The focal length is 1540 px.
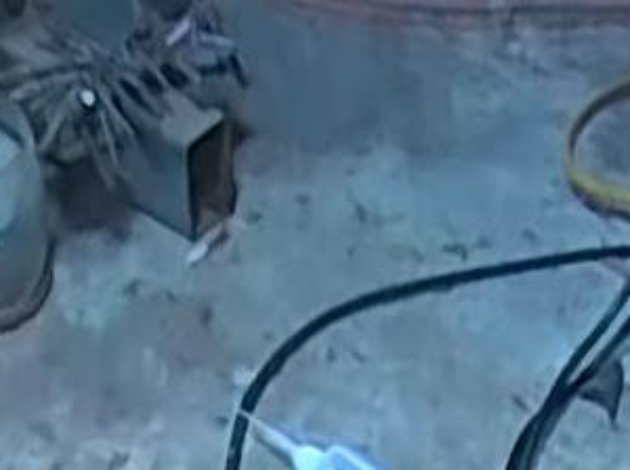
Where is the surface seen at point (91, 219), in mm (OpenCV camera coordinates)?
(-143, -10, 988)

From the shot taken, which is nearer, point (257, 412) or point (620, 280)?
point (257, 412)

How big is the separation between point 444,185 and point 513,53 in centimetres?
18.0

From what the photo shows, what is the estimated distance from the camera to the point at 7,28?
1.02 m

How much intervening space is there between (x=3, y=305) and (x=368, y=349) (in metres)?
0.22

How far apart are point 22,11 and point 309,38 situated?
22.0 cm

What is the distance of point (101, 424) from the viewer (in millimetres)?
866

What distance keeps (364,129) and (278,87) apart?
0.219 ft

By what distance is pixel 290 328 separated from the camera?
932 millimetres

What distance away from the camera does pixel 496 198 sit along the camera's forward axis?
1.03 m

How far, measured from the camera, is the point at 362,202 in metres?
1.02

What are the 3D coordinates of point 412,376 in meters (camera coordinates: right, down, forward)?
(0.056, 0.082, 0.886)

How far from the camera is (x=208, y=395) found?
0.89 metres

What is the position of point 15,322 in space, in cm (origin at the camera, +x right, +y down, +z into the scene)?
(-18.2, 5.3, 93.5)

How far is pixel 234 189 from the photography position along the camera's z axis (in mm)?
1014

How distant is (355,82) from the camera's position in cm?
111.1

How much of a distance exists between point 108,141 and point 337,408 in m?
0.21

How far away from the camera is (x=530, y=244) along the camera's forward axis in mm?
980

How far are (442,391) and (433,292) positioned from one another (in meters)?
0.09
